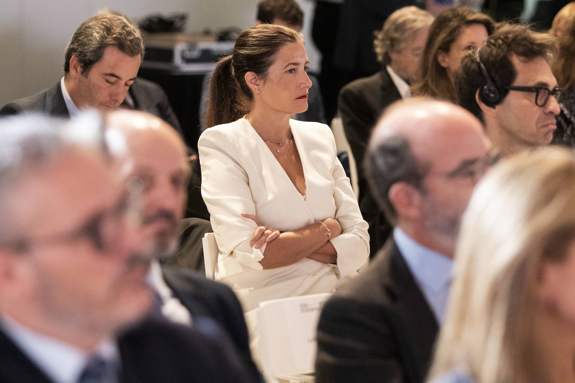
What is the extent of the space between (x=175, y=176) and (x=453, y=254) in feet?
2.95

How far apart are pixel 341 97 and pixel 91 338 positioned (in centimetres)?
630

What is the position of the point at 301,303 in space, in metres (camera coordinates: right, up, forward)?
(0.04, -0.32, 3.75)

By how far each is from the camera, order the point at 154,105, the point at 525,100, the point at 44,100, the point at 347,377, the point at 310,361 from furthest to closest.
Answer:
the point at 154,105, the point at 44,100, the point at 525,100, the point at 310,361, the point at 347,377

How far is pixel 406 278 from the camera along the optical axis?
2.74m

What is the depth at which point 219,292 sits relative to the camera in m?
2.69

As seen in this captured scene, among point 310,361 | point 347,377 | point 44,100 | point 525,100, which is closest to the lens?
point 347,377

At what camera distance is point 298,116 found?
313 inches

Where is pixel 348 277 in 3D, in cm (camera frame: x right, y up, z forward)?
(24, -33, 508)

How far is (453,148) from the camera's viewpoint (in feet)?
9.43

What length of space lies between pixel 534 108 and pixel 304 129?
3.15 ft

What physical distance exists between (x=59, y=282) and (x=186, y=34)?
842cm

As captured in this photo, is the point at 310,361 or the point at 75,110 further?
the point at 75,110

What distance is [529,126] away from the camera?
5082mm

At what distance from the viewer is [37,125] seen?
1.85 metres

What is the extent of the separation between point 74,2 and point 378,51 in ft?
6.96

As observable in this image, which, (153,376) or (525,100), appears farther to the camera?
(525,100)

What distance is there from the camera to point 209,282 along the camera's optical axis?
2725mm

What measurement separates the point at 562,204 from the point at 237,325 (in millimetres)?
893

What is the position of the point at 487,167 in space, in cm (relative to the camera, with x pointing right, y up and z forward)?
(45, 6, 295)

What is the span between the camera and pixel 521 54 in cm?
518

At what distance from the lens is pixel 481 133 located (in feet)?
9.77
